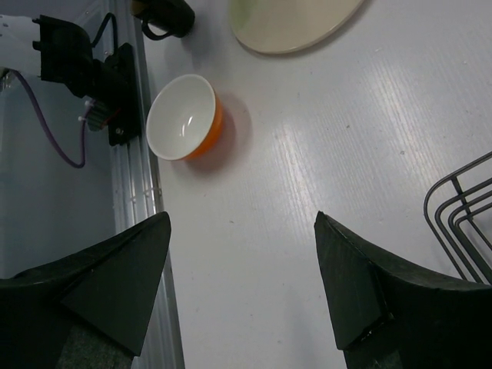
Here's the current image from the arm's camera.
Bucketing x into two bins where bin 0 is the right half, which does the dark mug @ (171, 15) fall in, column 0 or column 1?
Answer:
column 1
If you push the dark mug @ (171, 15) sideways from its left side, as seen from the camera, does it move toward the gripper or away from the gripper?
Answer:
toward the gripper
